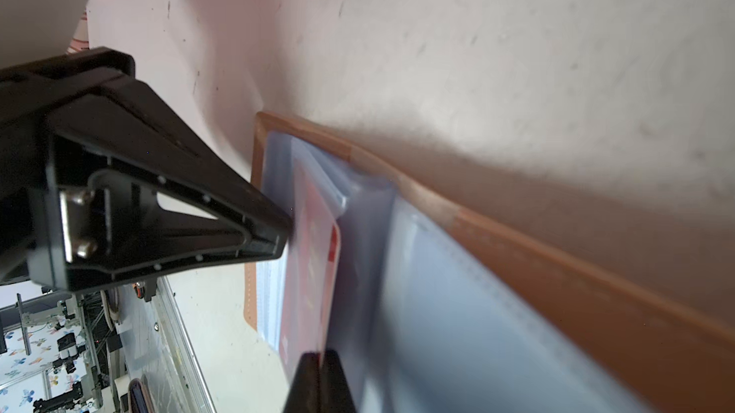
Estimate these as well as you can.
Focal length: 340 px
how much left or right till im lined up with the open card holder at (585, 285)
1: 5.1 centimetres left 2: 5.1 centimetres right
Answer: 2
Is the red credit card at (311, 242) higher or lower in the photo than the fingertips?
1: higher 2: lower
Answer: 1
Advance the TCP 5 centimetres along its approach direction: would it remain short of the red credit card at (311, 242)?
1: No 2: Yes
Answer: 1
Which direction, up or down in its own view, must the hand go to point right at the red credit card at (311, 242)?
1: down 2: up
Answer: 2
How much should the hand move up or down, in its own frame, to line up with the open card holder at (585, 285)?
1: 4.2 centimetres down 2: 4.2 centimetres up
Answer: 2
